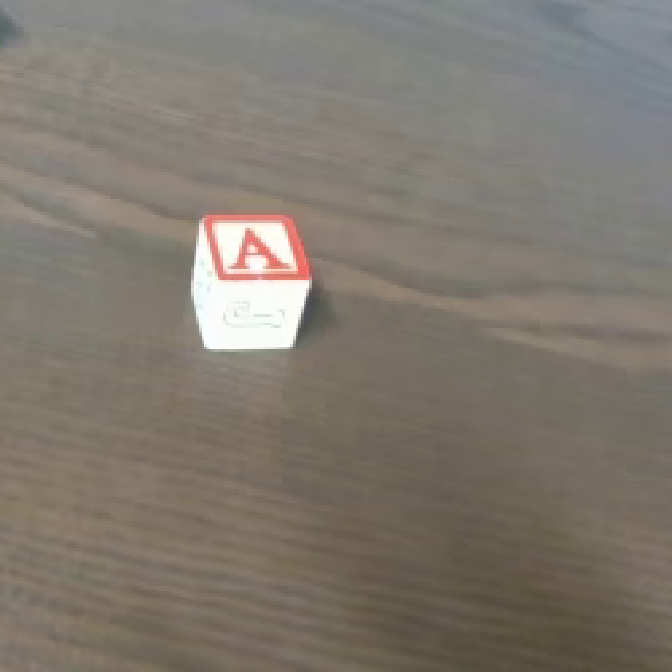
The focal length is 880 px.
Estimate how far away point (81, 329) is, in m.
0.273
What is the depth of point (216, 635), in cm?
22.1
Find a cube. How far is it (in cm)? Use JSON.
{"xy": [248, 264], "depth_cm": 25.7}
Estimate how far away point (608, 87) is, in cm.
42.7
